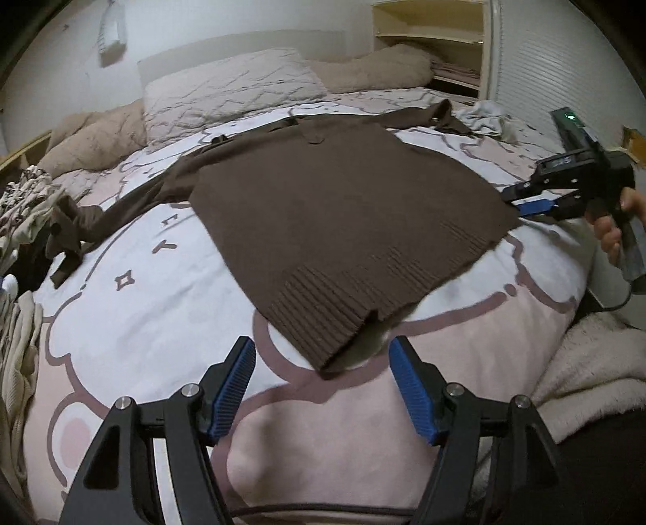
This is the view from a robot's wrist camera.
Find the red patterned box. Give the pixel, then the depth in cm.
not in this picture
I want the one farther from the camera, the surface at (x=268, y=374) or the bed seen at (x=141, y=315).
bed seen at (x=141, y=315)
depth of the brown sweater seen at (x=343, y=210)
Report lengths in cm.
22.7
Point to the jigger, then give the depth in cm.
not found
